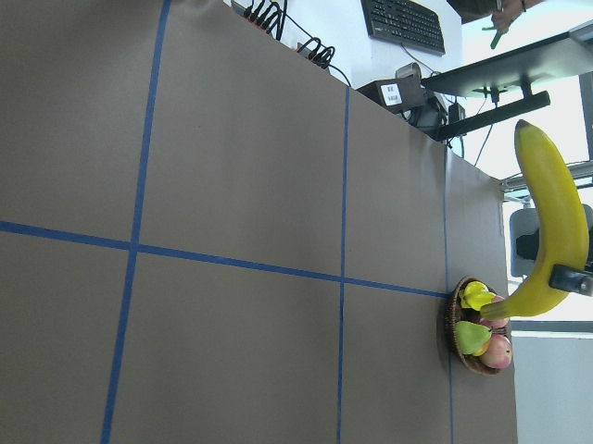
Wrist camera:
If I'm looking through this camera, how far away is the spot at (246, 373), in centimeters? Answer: 62.9 centimeters.
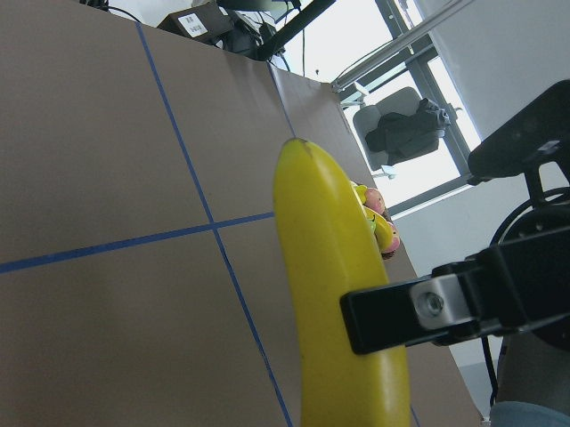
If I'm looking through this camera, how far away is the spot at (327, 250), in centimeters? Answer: 17.1 centimeters.
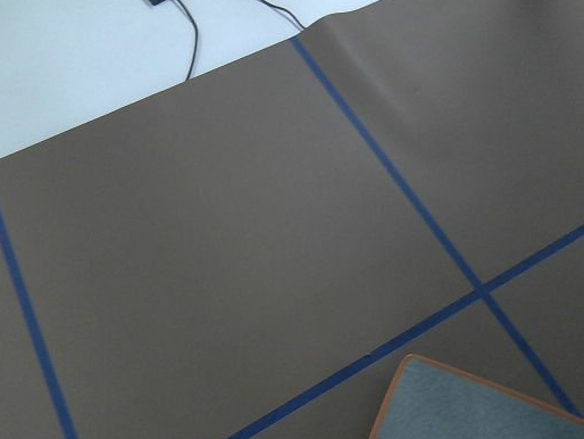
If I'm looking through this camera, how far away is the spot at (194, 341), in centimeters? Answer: 50.7 centimeters.
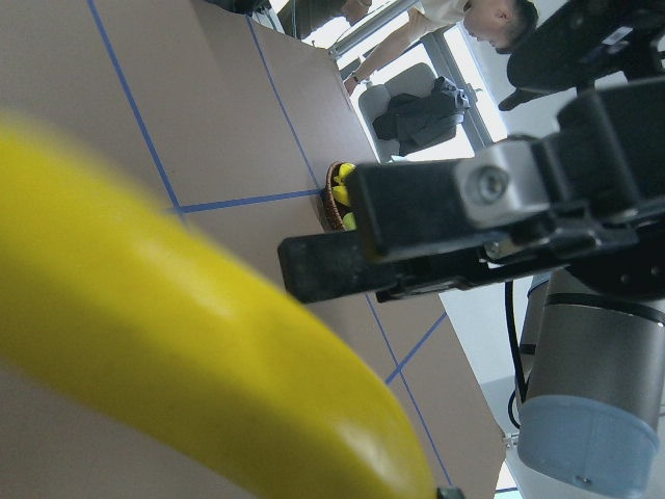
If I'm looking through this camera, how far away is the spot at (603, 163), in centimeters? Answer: 9.3 centimeters.
